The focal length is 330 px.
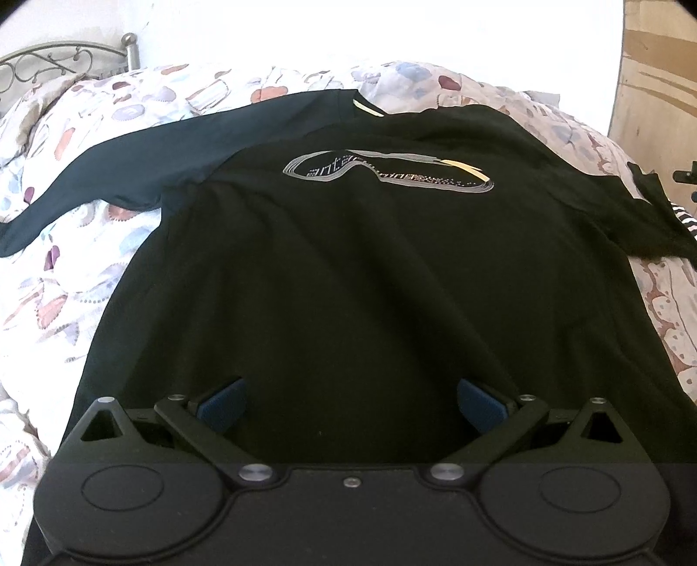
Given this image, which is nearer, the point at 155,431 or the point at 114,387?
the point at 155,431

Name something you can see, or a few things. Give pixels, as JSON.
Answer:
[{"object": "patterned quilt", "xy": [65, 270]}]

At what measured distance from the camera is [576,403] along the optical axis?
13.7 cm

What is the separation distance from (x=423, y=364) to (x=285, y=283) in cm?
9.8

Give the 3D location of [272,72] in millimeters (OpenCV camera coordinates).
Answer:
(-145, -417, 478)

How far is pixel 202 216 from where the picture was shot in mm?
267

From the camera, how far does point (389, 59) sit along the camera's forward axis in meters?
1.052

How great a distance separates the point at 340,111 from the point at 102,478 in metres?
0.472

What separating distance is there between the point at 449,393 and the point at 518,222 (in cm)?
18.7

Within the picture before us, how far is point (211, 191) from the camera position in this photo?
30.1 cm

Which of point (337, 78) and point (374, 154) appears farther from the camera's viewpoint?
point (337, 78)

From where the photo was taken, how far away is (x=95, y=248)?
269mm

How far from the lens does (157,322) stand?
17.7 centimetres

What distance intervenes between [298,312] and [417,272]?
73 millimetres

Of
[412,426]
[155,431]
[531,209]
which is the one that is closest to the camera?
[155,431]

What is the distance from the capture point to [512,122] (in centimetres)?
37.8

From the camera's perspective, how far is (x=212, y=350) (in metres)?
0.165

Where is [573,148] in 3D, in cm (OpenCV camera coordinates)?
(36.9, -25.3, 40.8)
